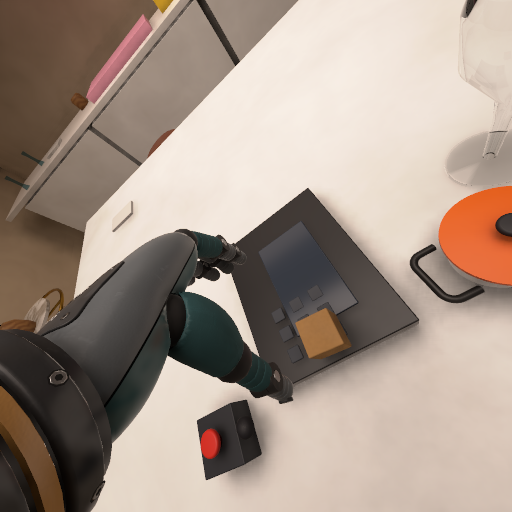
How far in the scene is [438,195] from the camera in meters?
0.367

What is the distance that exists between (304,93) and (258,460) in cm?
86.7

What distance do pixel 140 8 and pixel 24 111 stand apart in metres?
1.520

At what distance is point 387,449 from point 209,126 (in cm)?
105.4

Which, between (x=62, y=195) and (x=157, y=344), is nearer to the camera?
(x=157, y=344)

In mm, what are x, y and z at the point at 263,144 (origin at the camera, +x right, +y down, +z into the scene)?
(22, -332, 672)

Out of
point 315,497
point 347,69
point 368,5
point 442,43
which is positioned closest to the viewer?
point 315,497

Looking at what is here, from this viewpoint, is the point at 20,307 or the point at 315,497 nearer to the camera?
the point at 315,497

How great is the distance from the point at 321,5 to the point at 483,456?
1.231 meters

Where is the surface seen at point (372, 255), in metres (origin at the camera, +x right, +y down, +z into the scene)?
(0.200, -0.001, 0.387)

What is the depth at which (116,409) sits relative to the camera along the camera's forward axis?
63 mm

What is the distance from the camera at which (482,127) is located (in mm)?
369

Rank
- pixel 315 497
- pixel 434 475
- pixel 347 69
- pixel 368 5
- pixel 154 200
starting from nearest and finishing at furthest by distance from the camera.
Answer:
pixel 434 475, pixel 315 497, pixel 347 69, pixel 368 5, pixel 154 200

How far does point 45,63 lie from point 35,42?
0.142 m

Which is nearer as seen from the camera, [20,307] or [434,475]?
[434,475]

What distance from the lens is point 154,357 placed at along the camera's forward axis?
0.249 feet

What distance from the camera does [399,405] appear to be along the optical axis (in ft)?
0.976

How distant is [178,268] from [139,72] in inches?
86.87

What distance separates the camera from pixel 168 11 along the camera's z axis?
5.086 ft

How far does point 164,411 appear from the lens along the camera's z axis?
499mm

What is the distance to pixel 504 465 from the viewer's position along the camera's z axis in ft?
0.777

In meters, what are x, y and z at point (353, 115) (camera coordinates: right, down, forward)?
(0.228, -0.328, 0.527)

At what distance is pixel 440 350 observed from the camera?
0.296 m
